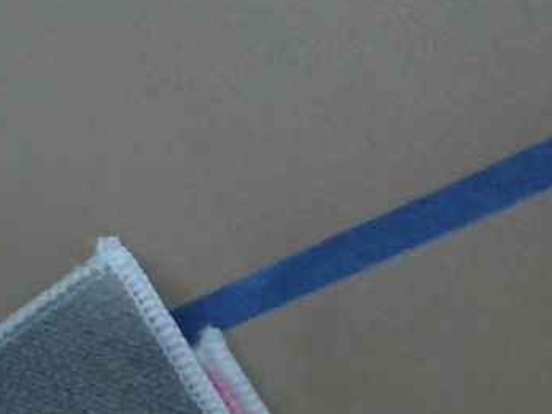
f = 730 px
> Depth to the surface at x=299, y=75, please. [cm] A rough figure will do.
18 centimeters
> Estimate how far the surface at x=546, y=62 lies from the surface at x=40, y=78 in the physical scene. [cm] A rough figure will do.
12 centimeters
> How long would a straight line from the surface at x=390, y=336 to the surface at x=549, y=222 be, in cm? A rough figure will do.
4 centimeters
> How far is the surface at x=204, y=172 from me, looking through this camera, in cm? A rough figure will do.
18 centimeters
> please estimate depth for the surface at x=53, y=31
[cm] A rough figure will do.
19 centimeters
